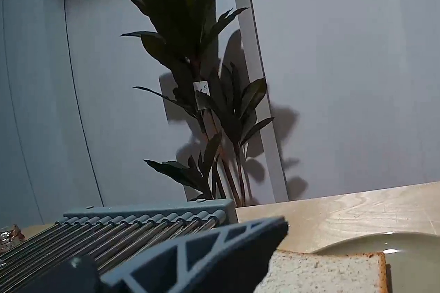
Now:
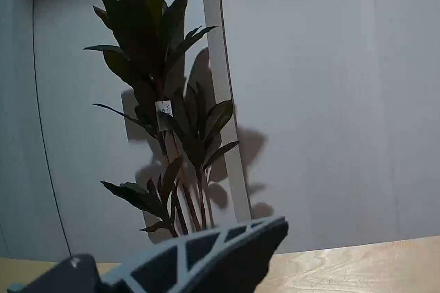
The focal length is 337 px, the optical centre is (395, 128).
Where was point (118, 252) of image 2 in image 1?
hidden
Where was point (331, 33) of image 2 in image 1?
[356, 10]
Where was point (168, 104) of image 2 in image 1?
[205, 84]
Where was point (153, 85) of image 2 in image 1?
[190, 66]
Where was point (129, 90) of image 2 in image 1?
[167, 73]
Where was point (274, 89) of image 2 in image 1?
[304, 67]
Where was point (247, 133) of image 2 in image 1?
[280, 110]
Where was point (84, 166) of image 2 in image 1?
[124, 149]
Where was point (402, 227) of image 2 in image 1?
hidden
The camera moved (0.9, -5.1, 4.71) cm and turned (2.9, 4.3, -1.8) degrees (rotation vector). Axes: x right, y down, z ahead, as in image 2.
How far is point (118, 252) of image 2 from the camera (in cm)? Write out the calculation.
Match in image 1: hidden, so can't triangulate
Estimated depth ~ 174.6 cm
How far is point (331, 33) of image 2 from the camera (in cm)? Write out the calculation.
Match in image 1: (356, 10)
Lens distortion: small
Without the rotation = (356, 10) rotated by (-2.9, -4.3, 1.8) degrees = (334, 26)
Shift in y = 26 - 33 = -7 px, too small to triangulate
Estimated depth ~ 171.2 cm
